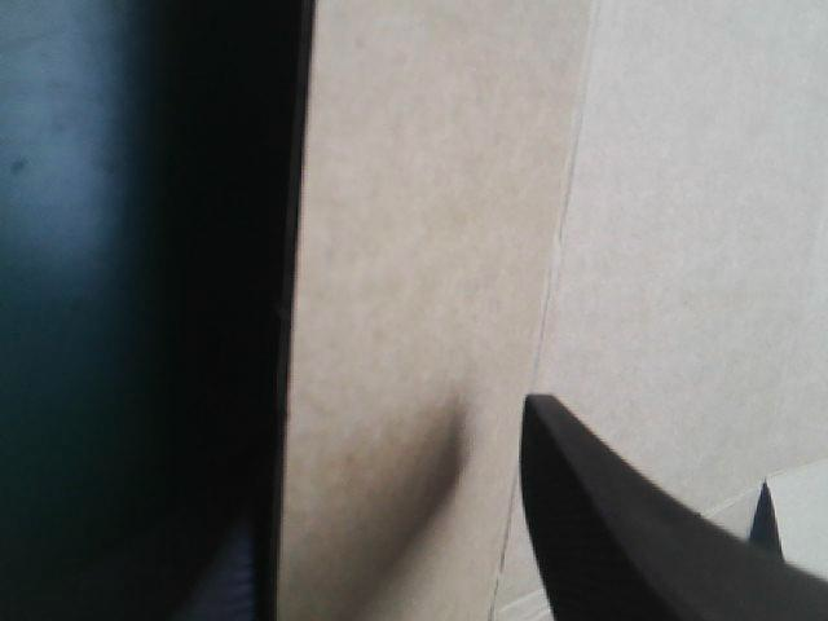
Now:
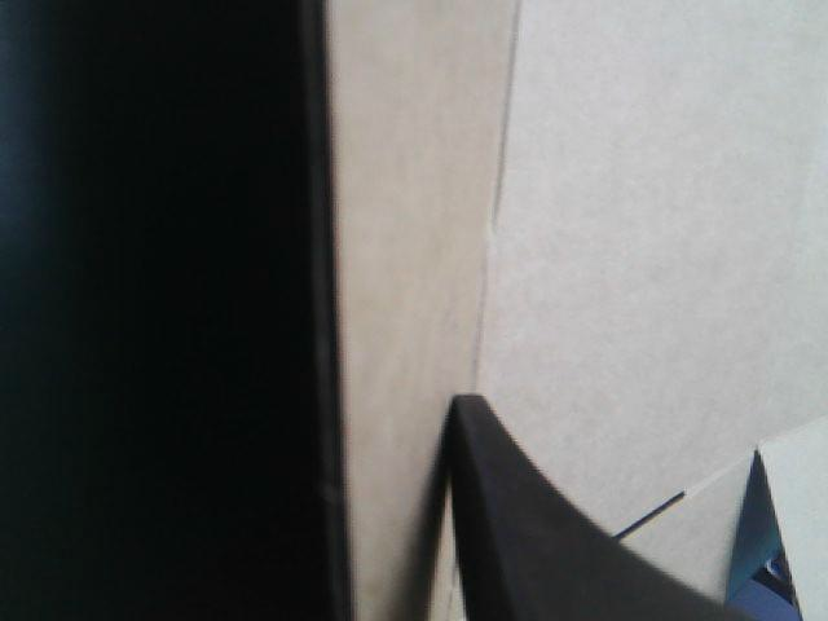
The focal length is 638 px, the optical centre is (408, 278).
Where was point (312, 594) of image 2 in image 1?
on the gripper
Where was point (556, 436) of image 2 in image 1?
hidden
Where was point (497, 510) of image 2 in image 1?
on the gripper
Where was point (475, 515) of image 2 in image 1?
on the gripper
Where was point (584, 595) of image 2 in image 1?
on the gripper
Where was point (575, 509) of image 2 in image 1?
on the gripper
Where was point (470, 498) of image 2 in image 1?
on the gripper
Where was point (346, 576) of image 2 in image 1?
on the gripper
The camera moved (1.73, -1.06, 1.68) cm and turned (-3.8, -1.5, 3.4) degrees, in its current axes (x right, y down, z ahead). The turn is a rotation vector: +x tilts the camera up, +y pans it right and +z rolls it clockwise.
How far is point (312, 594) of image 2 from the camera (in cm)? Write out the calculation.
Same point in image 1: it moves with the camera, so can't triangulate
Estimated depth ~ 6.0 cm
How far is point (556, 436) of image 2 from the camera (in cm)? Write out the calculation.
Same point in image 1: hidden, so can't triangulate
Estimated depth ~ 17.3 cm
